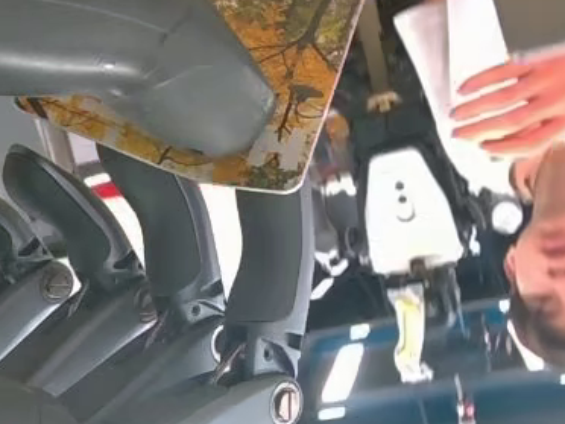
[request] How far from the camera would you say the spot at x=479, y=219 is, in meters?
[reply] 2.24
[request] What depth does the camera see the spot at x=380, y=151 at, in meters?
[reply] 2.09
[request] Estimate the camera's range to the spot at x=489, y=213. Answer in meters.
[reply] 2.15
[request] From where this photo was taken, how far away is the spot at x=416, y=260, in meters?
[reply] 2.14
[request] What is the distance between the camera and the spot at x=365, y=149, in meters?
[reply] 2.11
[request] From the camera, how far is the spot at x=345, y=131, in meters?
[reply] 2.19
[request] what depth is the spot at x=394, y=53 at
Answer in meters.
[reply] 2.22
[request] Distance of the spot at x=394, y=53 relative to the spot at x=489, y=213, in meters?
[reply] 0.61
